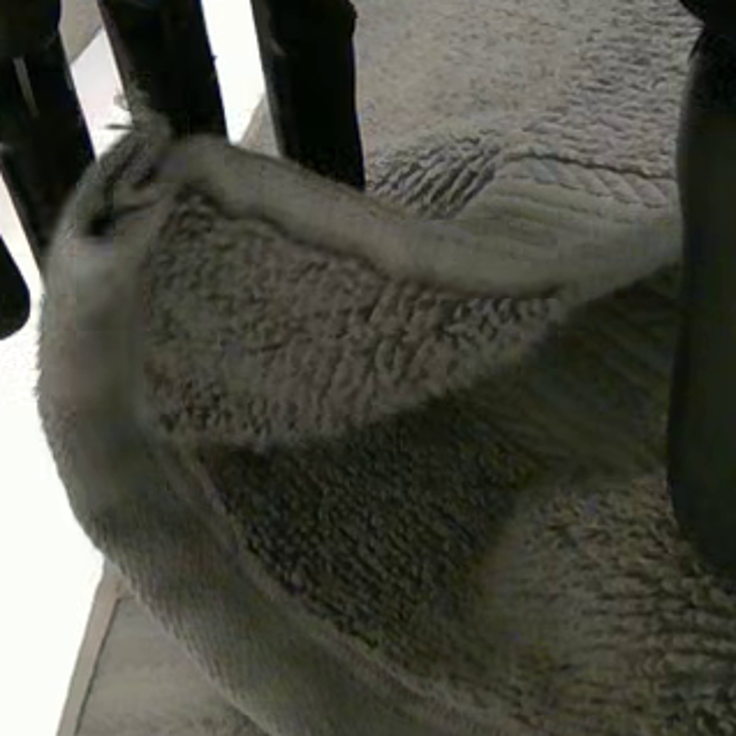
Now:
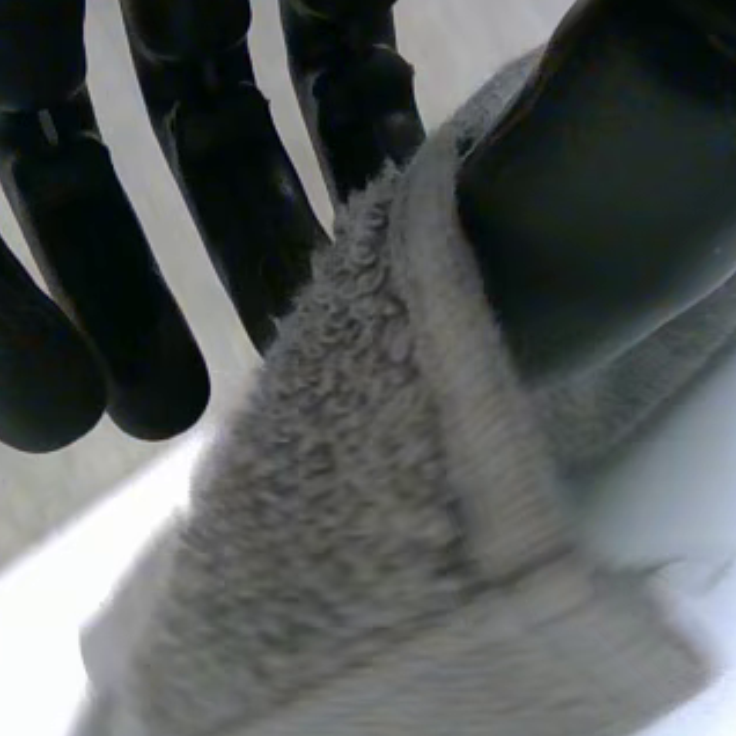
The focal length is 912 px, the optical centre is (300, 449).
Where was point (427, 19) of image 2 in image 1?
out of view
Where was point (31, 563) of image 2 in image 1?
out of view
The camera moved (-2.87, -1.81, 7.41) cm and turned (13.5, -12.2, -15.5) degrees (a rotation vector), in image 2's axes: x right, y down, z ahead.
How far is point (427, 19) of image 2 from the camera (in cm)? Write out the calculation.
Match in image 1: out of view, so can't triangulate
Depth by eye ≈ 62.3 cm
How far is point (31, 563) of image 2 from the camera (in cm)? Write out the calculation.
Match in image 1: out of view, so can't triangulate
Depth by eye ≈ 54.0 cm
